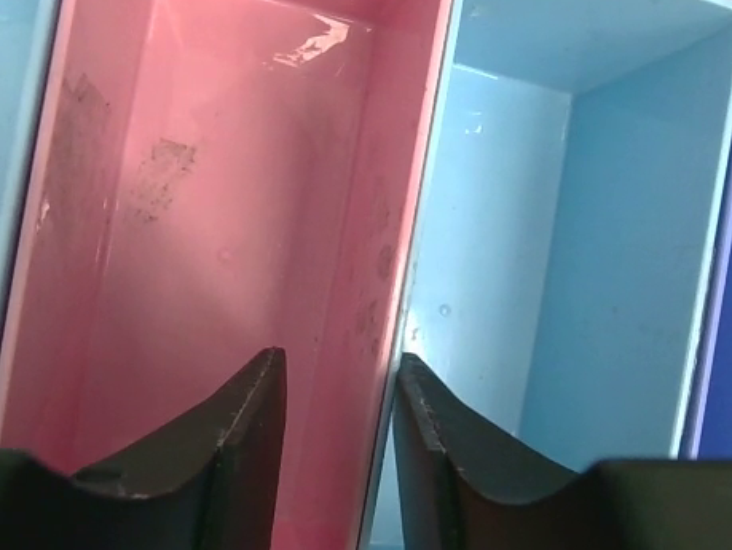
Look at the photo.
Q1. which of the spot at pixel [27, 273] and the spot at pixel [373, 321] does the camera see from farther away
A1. spot at pixel [373, 321]

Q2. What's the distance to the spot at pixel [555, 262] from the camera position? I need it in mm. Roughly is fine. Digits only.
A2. 212

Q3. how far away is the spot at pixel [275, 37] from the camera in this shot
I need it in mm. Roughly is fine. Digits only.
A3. 185

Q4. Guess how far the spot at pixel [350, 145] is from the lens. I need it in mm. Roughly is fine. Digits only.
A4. 191

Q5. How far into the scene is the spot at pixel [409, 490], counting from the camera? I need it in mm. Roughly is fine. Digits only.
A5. 105

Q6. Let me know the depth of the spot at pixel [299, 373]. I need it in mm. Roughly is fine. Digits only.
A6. 190

